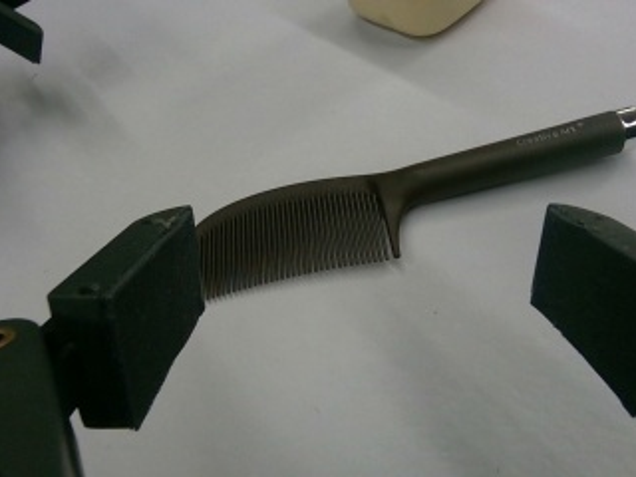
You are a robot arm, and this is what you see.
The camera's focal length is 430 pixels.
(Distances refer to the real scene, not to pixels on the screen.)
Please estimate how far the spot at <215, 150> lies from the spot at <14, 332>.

Somewhere around 20.4 cm.

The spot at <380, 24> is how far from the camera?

28.8 cm.

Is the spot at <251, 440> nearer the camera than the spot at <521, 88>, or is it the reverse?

The spot at <251, 440> is closer.

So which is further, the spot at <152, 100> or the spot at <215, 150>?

The spot at <152, 100> sits farther back.

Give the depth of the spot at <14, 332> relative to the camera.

Its depth is about 6.8 cm.

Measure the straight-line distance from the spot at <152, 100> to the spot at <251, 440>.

It comes to 24.2 cm.

